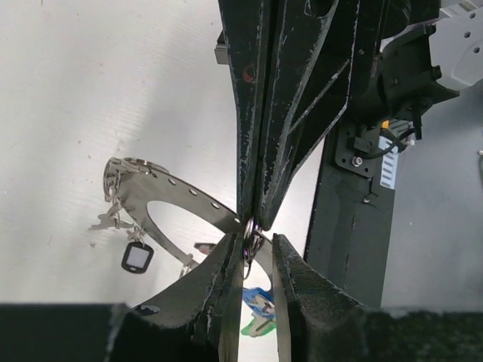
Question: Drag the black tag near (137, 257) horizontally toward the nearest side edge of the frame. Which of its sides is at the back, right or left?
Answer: right

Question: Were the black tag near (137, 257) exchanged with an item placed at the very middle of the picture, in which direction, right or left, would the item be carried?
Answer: left

